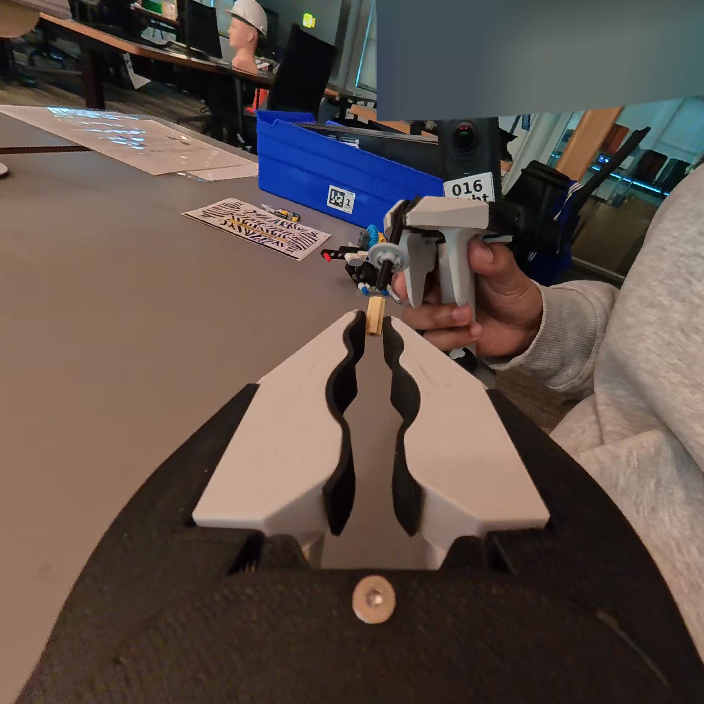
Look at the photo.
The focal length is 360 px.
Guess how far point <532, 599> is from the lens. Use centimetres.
4.8
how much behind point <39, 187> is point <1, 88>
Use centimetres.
276.1
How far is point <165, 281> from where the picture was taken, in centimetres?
31.4
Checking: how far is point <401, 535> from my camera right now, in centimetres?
18.5
